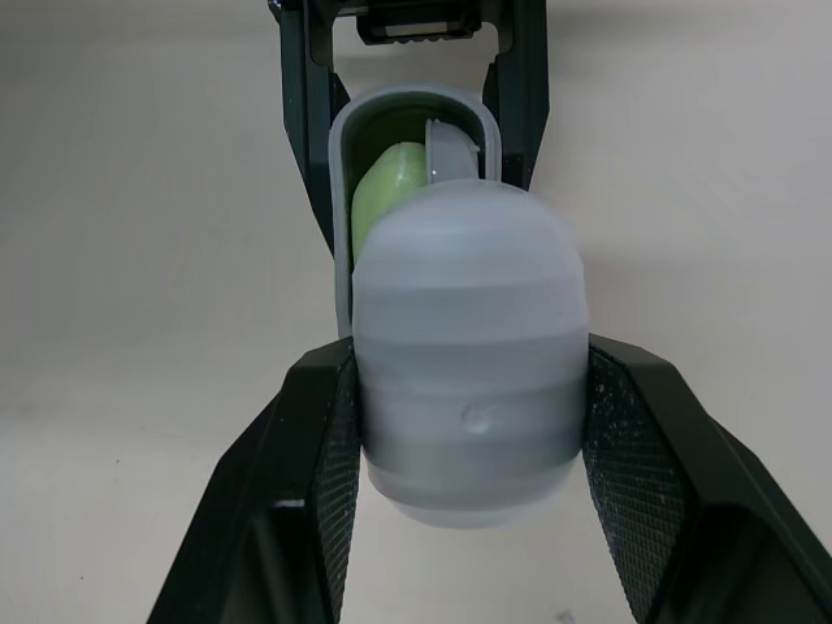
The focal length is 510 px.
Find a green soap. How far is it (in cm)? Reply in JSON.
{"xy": [397, 174], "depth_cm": 11.3}
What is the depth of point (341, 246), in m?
0.116
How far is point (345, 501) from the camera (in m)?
0.074
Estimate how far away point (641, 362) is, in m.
0.075
